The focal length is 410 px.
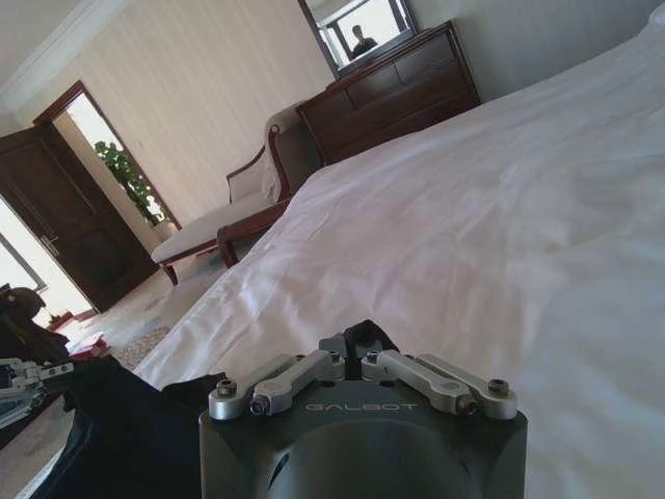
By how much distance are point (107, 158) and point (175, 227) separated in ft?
4.376

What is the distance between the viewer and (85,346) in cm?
330.3

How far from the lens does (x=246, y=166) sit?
3.762 meters

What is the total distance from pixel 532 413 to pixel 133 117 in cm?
443.9

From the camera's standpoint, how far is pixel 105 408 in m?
0.389

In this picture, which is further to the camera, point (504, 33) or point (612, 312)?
point (504, 33)

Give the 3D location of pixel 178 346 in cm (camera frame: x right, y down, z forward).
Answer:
(-26.8, 16.9, 72.6)

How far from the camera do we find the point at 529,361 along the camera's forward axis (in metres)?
0.325

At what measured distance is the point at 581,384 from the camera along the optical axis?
29.0 centimetres

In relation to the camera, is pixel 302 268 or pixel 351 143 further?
pixel 351 143

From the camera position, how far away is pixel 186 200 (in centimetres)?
426.9

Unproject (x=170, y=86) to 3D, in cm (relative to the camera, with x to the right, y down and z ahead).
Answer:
(-142.7, -150.5, 367.9)

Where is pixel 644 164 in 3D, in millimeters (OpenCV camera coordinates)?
(365, -101, 464)

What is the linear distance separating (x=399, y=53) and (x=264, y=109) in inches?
54.67

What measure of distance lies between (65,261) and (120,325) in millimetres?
1216

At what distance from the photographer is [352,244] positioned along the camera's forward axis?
0.716 meters

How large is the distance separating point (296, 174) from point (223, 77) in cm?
120.0

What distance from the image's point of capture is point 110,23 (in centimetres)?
355.3

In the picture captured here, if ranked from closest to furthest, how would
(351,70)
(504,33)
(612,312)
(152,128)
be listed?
(612,312)
(504,33)
(351,70)
(152,128)

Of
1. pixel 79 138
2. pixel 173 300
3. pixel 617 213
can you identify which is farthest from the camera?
pixel 79 138

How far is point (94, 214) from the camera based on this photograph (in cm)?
462.5

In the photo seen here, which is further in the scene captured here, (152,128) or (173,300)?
(152,128)

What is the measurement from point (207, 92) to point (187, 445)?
3710mm
